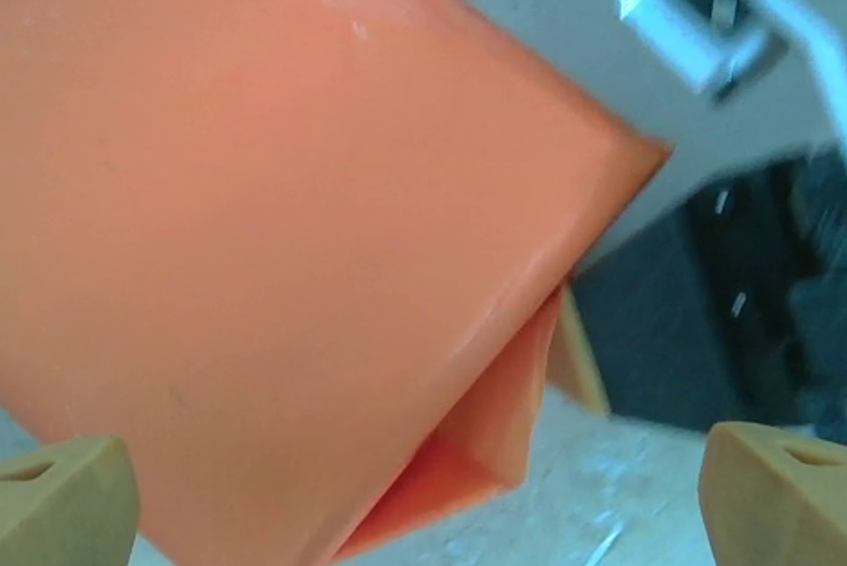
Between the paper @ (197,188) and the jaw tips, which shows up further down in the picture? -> In the picture, the jaw tips appear further down.
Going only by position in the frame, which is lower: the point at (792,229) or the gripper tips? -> In the frame, the gripper tips appear lower than the point at (792,229).
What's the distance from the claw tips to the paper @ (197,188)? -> I estimate 0.102 m.
